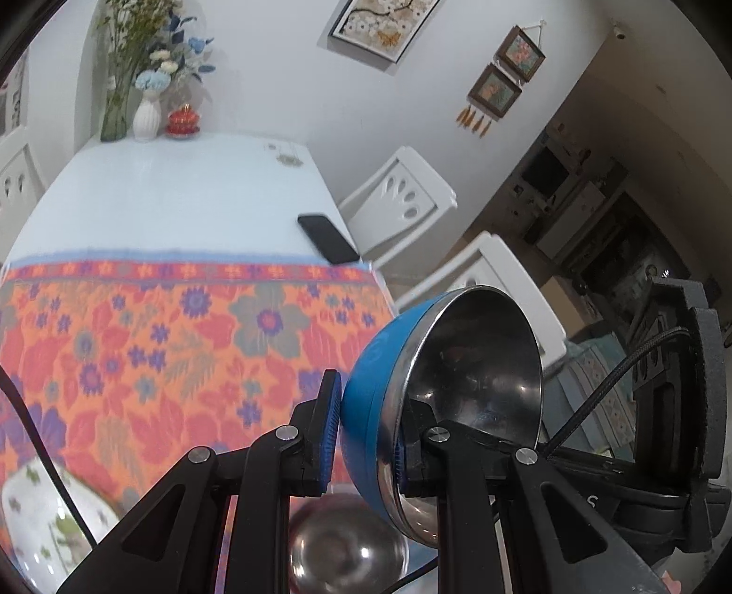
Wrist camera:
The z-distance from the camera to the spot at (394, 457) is 7.8 centimetres.
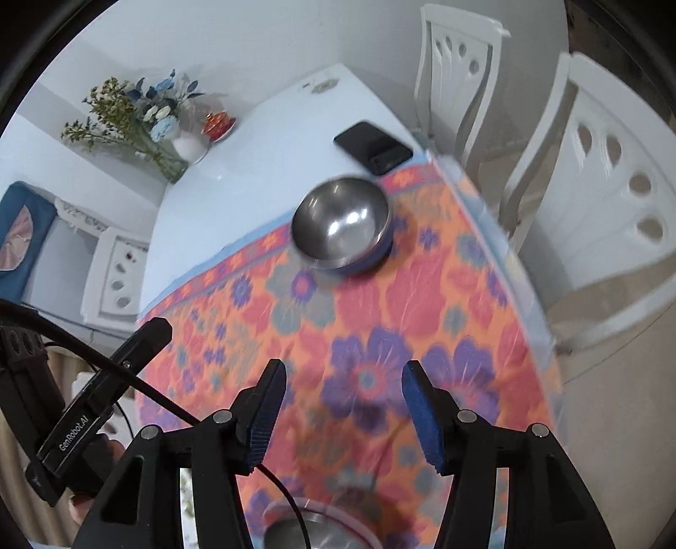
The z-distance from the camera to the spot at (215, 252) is 46.1 centimetres.
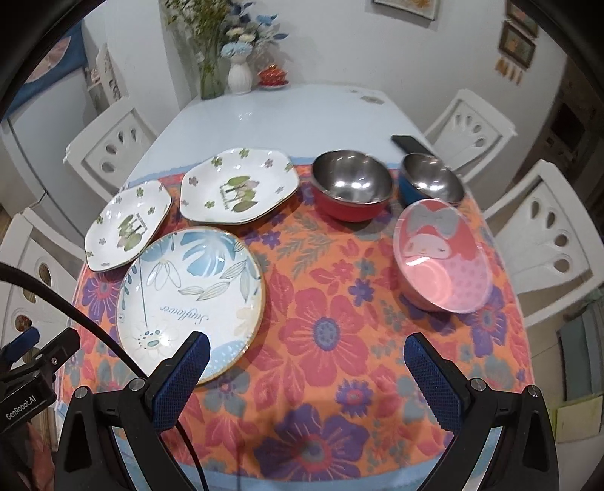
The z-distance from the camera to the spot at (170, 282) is 27.0 centimetres.
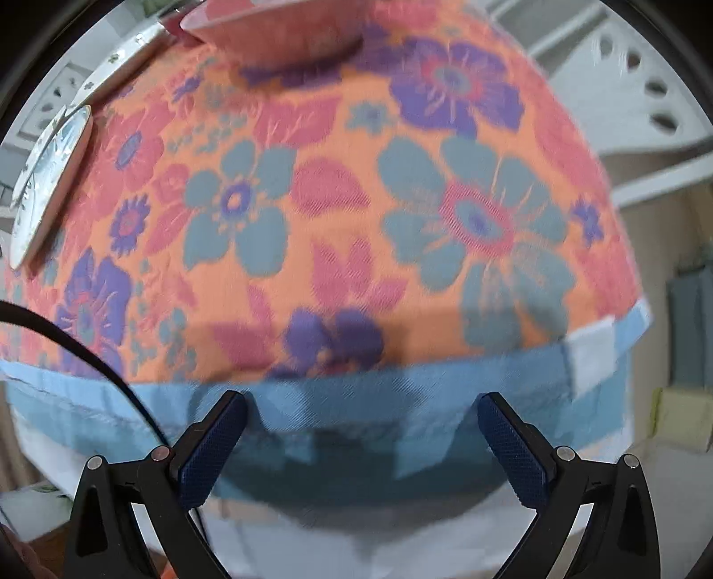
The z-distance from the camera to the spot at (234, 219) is 11.6 centimetres.
